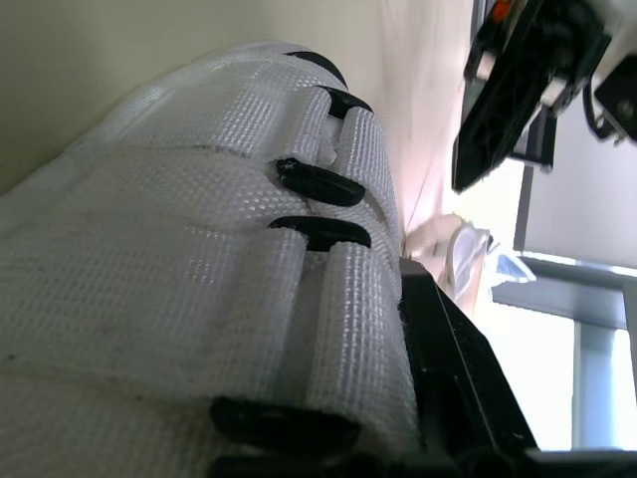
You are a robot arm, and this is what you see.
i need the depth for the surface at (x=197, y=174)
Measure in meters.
0.065 meters
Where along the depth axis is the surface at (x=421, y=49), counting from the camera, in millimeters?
308 millimeters
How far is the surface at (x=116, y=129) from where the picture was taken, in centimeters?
8.2 centimeters
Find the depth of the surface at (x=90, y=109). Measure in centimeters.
8.4 centimeters
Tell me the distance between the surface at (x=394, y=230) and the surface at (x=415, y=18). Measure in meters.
0.264 meters
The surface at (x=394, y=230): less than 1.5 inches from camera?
no
